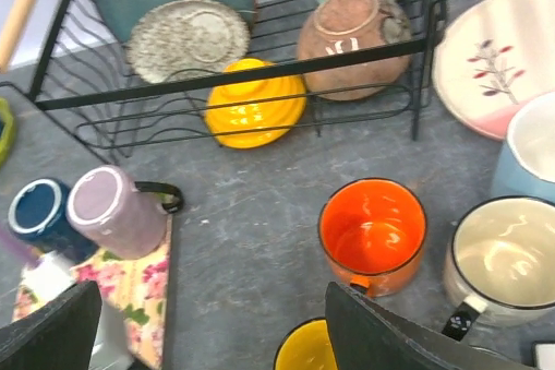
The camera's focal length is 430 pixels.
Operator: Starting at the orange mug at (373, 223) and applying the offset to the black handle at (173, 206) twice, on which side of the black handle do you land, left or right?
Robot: left
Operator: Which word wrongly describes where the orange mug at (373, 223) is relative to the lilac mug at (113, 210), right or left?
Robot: left
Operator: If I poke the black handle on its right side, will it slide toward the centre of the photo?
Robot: no
